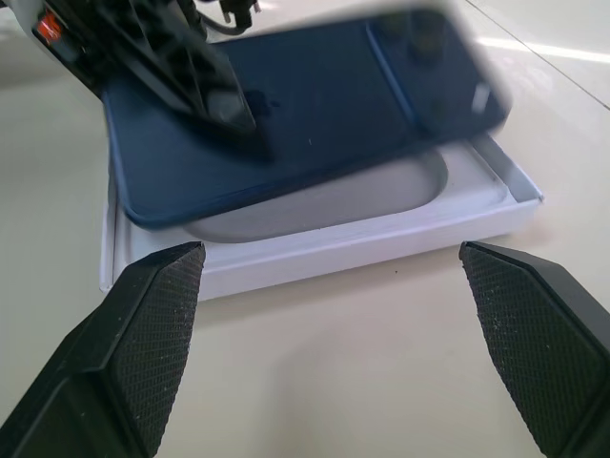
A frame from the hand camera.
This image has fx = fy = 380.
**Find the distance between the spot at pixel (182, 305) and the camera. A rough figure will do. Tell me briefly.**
Close to 8cm.

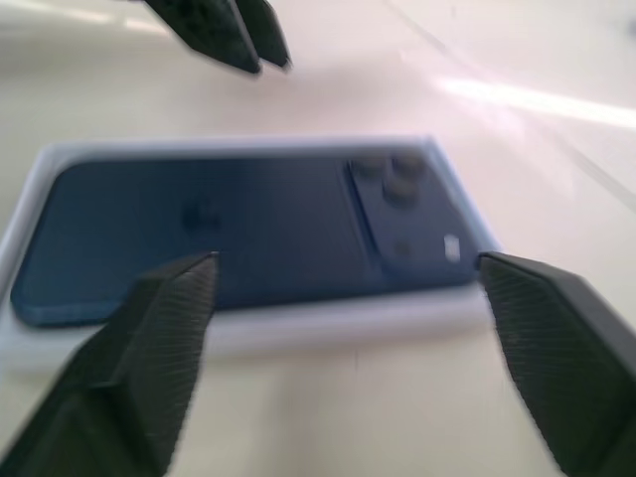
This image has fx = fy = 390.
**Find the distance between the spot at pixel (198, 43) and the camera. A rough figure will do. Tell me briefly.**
Close to 17cm.

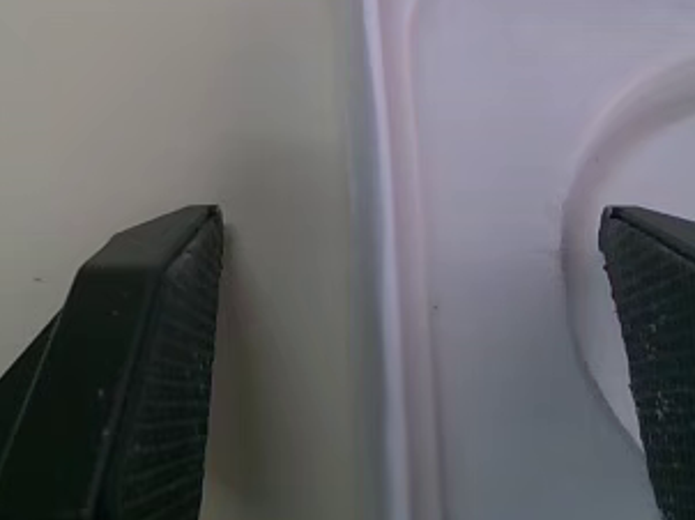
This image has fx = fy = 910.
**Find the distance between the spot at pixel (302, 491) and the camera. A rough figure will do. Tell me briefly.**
Close to 10cm.

